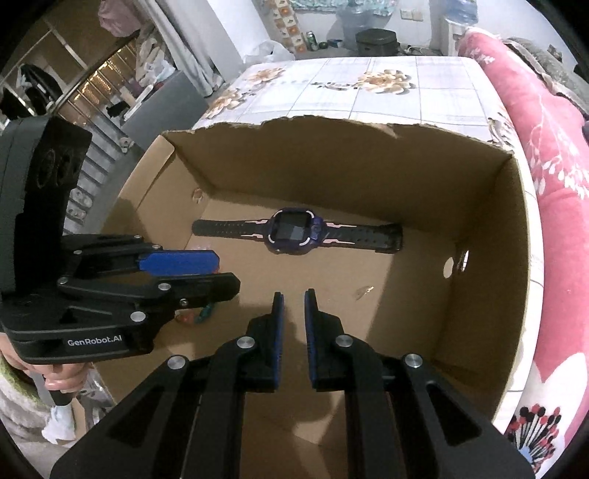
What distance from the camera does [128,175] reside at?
4.836 feet

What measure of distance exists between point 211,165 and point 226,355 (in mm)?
203

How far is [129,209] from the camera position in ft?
0.615

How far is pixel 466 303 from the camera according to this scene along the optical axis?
108mm

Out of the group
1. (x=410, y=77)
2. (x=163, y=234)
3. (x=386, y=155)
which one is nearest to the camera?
(x=386, y=155)

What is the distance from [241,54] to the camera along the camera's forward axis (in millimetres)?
1190

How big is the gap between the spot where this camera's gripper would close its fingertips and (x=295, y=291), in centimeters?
7.3

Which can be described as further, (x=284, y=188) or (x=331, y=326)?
(x=284, y=188)

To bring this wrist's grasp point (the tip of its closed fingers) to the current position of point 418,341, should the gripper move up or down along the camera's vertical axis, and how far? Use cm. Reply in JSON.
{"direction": "down", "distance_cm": 4.0}

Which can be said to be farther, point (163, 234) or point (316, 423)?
point (163, 234)

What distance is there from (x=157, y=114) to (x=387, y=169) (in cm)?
155.6

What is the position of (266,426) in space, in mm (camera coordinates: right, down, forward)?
(-24, 166, 160)

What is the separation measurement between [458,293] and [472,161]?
3.74 inches

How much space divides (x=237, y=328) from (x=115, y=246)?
134mm

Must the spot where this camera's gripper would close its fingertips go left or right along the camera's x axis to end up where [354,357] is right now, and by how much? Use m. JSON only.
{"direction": "right", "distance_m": 0.021}

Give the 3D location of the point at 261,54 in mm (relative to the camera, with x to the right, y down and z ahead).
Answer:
(-220, -1393, 1214)

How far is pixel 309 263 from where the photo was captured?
20.7cm

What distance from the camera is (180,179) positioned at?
236mm

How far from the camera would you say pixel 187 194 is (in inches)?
9.91

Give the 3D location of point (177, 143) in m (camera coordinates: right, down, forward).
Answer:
(-0.121, -0.107, 0.200)

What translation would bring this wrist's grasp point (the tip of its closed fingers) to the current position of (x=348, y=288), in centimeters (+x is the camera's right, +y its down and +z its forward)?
(4.6, 0.0, 5.8)

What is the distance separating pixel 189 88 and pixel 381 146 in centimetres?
159.9

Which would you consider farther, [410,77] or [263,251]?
[410,77]

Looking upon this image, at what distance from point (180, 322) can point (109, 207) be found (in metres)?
1.869

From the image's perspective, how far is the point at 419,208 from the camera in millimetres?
155

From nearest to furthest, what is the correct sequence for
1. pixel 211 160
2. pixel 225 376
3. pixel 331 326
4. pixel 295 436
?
pixel 225 376 → pixel 331 326 → pixel 295 436 → pixel 211 160

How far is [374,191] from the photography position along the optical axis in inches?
6.44
